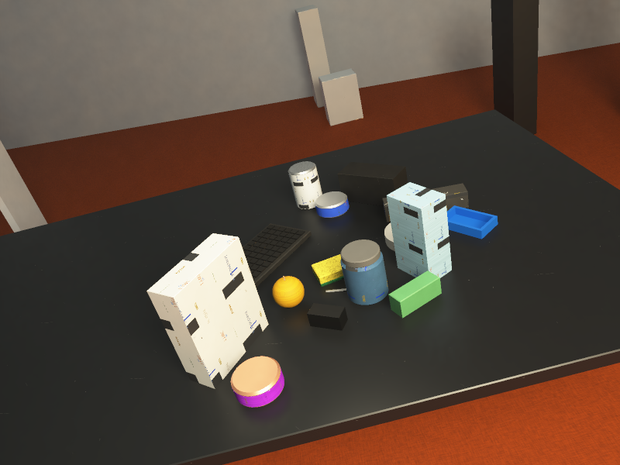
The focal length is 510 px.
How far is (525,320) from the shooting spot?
2.790 ft

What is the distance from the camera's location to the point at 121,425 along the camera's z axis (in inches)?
33.32

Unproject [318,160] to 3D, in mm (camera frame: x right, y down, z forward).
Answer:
(26, -227, 1602)

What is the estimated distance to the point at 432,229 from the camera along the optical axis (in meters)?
0.927

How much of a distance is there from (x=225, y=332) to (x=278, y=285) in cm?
15.6

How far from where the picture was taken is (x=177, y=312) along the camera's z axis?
78.5 cm

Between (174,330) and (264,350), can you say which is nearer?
(174,330)

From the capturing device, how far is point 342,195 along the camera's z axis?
1293 mm

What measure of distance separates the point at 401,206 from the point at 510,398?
854mm

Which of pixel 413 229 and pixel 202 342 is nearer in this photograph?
pixel 202 342

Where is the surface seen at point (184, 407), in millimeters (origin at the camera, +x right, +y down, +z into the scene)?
(-210, 294, 851)

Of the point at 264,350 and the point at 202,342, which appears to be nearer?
the point at 202,342

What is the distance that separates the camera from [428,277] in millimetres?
938

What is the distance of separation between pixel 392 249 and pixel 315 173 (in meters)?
0.322

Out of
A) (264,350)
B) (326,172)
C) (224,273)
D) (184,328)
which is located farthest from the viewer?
(326,172)

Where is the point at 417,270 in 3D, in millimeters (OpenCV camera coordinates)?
(210, 75, 991)

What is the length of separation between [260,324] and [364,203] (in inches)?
19.12

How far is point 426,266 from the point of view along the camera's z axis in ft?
3.141

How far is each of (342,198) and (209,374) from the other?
595 mm

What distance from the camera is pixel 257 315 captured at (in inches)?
37.42

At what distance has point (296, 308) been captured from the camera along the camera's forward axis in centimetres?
100.6

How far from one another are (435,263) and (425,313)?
4.15 inches

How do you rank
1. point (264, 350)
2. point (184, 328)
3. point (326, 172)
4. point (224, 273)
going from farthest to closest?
point (326, 172) → point (264, 350) → point (224, 273) → point (184, 328)
